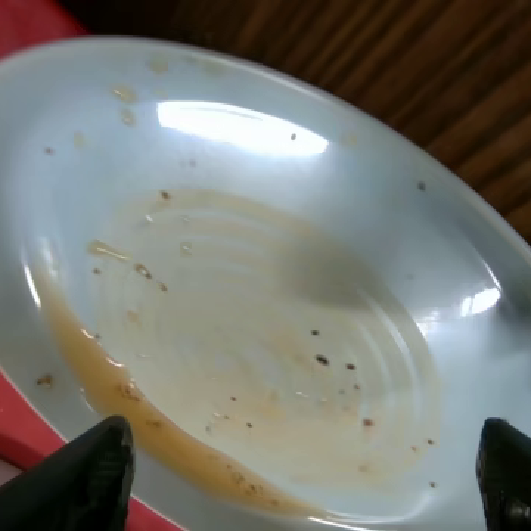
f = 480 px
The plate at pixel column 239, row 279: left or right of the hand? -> left
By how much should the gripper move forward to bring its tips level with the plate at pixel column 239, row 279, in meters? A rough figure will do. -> 0.04
